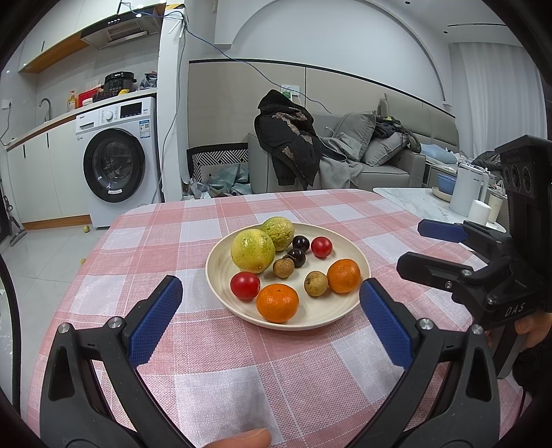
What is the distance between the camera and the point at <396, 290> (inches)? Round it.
9
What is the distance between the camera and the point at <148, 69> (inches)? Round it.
50
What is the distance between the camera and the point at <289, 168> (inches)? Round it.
41
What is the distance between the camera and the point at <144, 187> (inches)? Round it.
45
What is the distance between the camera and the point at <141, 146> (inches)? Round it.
41
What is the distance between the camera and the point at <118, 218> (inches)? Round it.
15
